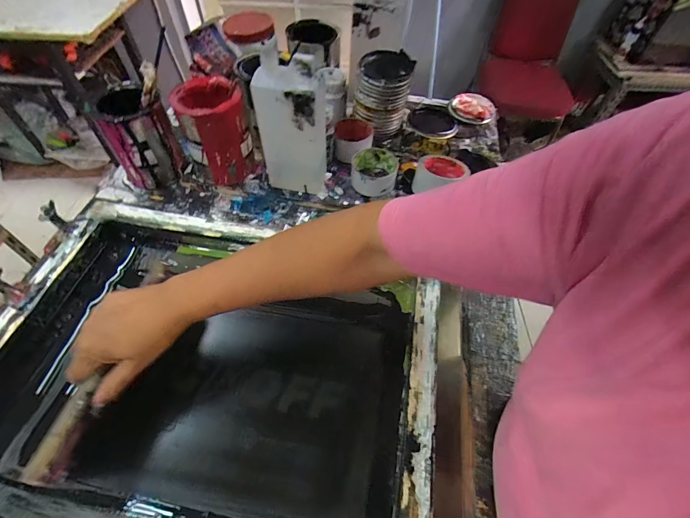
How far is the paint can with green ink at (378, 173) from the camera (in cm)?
61.4
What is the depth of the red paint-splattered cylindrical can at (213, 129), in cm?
58.2
